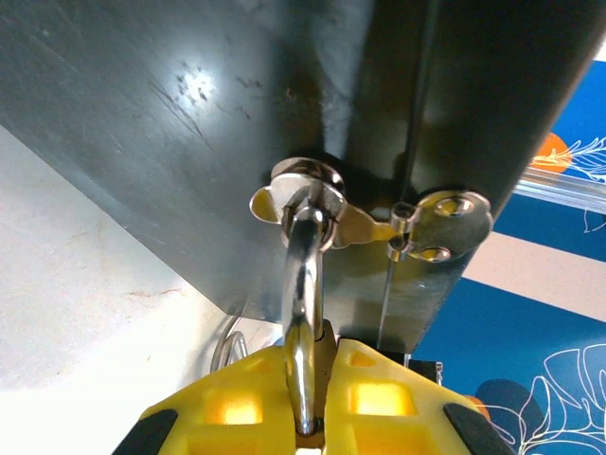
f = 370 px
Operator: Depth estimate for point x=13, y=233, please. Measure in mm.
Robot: About 104 millimeters
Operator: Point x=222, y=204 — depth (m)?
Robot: About 0.090 meters
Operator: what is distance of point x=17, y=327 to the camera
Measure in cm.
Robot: About 11.3 centimeters
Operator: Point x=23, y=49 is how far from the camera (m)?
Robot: About 0.063 meters
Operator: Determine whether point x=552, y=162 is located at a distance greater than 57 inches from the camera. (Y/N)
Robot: N
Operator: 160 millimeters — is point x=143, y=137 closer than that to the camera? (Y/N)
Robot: Y
